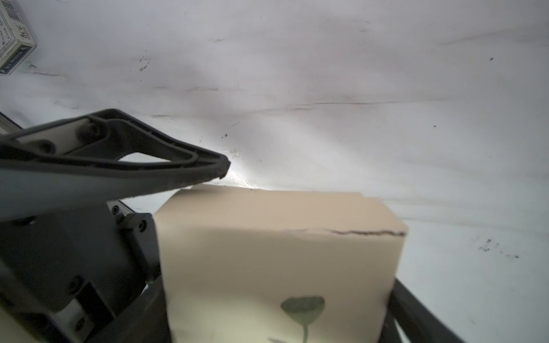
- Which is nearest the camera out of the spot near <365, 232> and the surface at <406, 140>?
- The spot near <365, 232>.
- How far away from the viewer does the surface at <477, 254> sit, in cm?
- 22.0 centimetres.
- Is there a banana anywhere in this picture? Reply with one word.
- No
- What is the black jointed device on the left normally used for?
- It is a gripper, normally used for grasping and holding objects.
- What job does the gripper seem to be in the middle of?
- It seems to be picking up or holding a cream-coloured box-like object above a pale surface.
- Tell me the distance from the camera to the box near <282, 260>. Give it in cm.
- 6.8 centimetres.
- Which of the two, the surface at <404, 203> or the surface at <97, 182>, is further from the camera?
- The surface at <404, 203>.
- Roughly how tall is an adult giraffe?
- An adult giraffe is roughly 4.5 to 5.5 metres tall.
